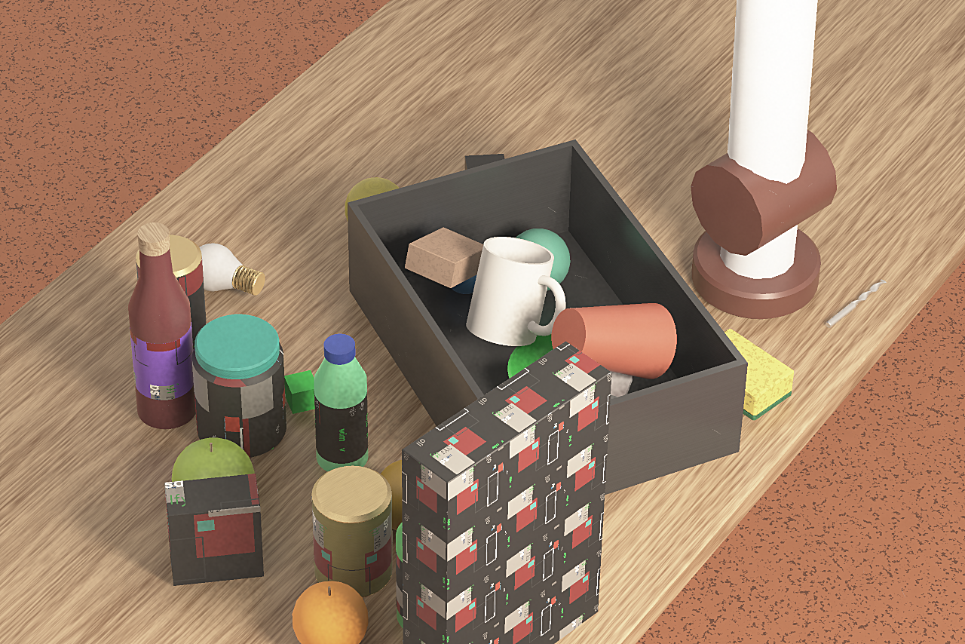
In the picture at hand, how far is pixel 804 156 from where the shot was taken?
9.896 ft

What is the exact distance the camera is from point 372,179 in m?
3.154

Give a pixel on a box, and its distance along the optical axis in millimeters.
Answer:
[214, 529], 2756 millimeters

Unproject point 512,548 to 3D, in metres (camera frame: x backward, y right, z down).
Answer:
(-2.604, 0.026, 0.199)

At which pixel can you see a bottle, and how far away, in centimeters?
(160,335), 287.3 centimeters

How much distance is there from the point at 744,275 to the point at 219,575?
66.2 cm

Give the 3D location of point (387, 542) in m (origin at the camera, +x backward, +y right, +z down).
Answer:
(-2.764, -0.088, 0.206)

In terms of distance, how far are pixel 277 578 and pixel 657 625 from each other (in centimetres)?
110.2

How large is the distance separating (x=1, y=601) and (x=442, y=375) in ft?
1.567

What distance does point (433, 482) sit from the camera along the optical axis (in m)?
2.488

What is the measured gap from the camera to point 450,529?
251.2cm

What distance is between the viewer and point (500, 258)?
9.659 feet

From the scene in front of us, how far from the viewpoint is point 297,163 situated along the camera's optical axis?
327.5 cm

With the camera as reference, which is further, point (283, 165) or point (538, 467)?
point (283, 165)

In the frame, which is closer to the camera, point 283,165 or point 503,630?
point 503,630

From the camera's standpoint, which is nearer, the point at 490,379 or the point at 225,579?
the point at 225,579

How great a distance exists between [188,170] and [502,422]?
85.0 centimetres

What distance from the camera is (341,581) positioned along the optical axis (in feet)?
9.089

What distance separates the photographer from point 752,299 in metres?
3.069
